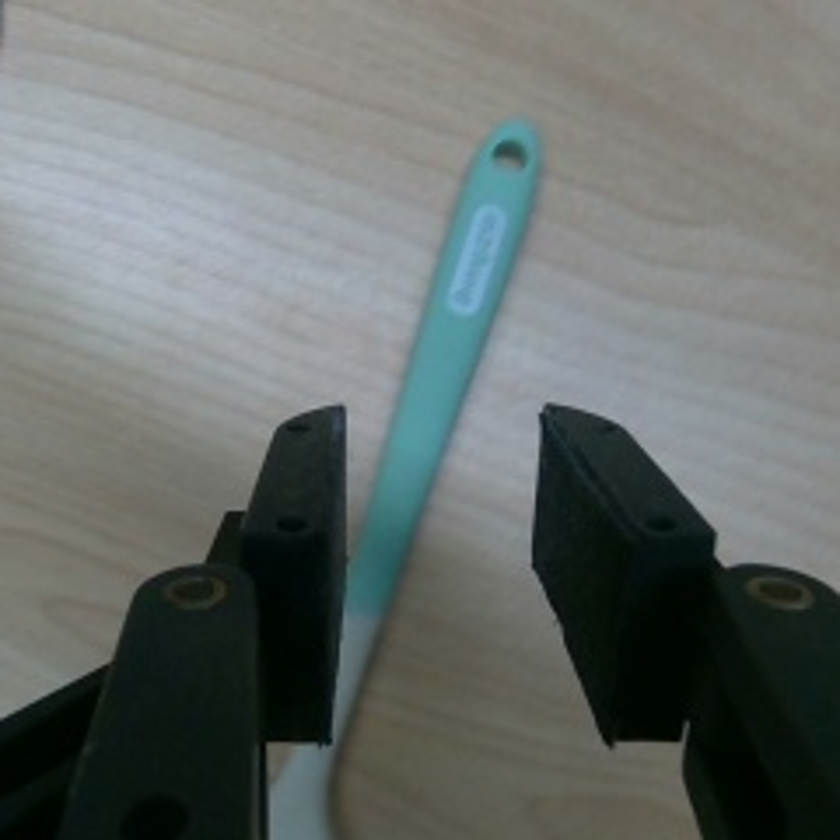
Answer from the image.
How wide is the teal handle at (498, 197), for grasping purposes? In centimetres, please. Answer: About 1.3 cm, judging by the image.
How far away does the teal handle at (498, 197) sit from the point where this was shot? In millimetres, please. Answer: I'd say 162 mm.
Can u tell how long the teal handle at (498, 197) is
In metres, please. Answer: Around 0.110 m, longest side.
